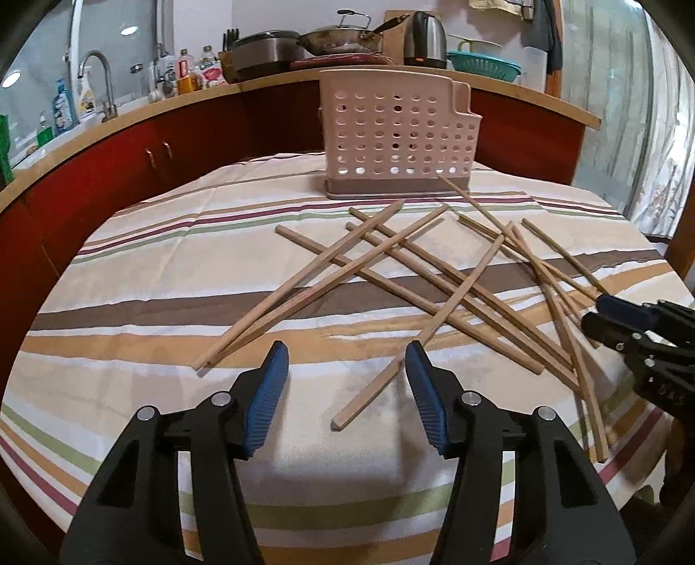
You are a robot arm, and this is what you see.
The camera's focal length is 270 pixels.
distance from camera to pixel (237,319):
16.8 centimetres
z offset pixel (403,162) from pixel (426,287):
8.5 centimetres
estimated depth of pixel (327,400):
12.8 centimetres
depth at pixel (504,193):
32.0 centimetres
